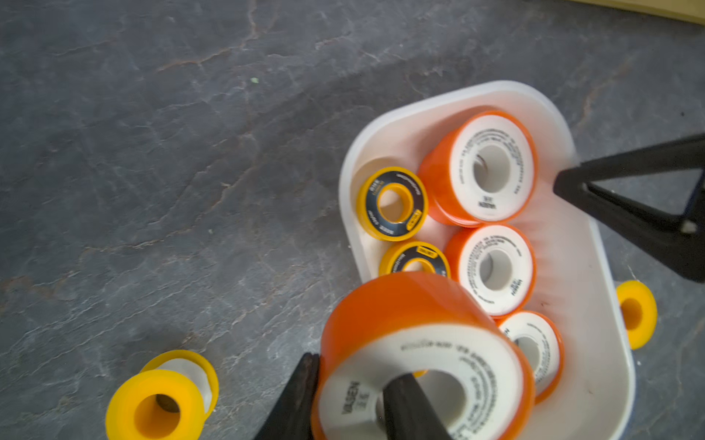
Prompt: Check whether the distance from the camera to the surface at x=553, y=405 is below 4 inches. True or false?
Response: False

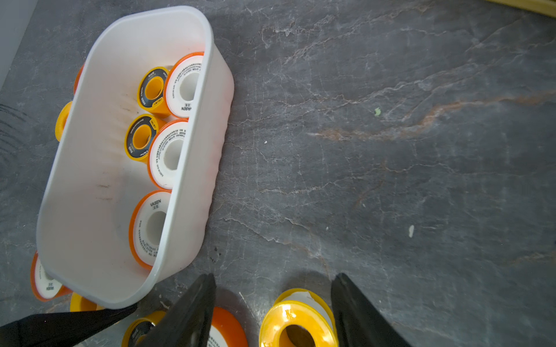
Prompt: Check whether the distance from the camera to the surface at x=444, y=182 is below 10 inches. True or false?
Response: True

